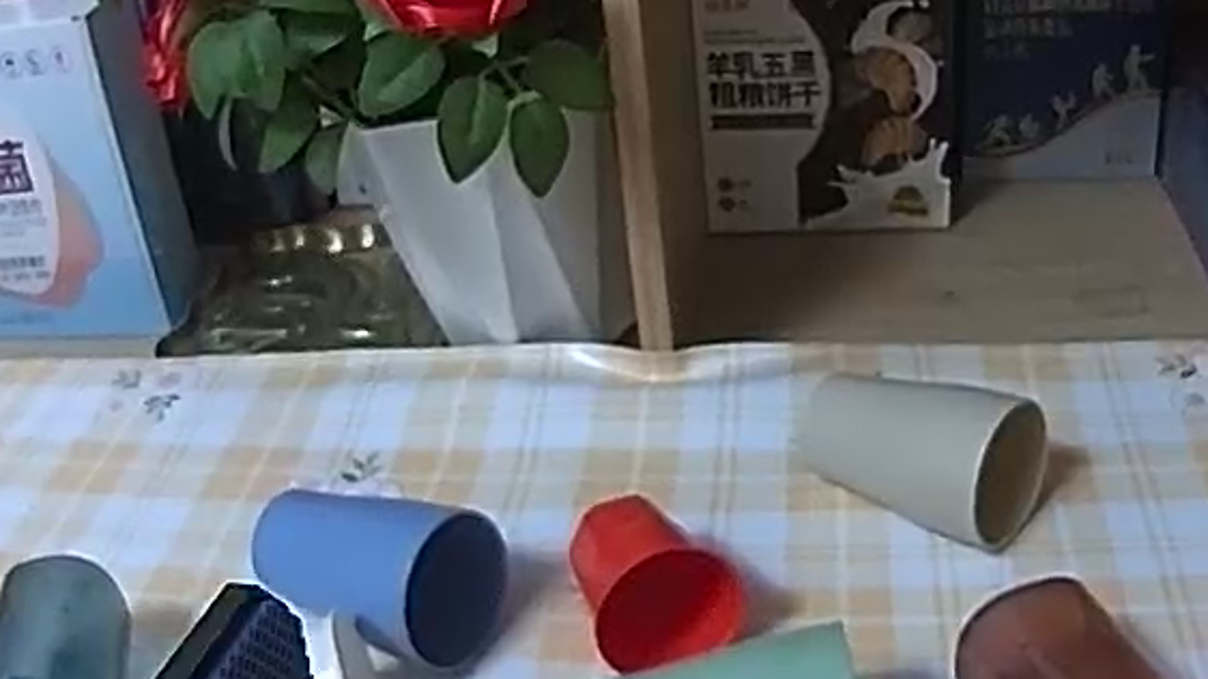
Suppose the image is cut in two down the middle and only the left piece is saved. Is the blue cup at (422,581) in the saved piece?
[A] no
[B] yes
[B] yes

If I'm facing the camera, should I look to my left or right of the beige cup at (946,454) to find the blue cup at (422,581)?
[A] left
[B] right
[B] right

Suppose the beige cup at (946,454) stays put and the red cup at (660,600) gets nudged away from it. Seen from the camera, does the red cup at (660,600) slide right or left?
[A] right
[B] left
[B] left

